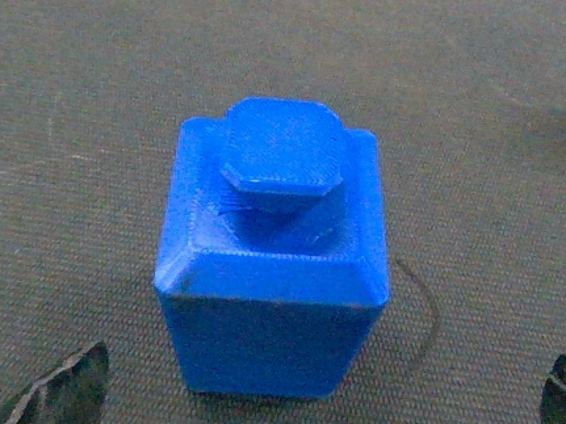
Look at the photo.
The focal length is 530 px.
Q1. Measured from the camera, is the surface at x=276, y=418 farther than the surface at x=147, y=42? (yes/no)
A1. No

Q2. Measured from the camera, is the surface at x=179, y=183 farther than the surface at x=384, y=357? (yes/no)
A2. No

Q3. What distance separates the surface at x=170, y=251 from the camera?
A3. 4.1 inches

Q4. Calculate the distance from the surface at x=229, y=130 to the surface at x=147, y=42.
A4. 6.5 inches

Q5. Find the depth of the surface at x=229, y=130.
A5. 4.1 inches

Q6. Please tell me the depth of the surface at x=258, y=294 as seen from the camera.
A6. 4.0 inches

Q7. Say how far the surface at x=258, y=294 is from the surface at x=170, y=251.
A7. 0.8 inches

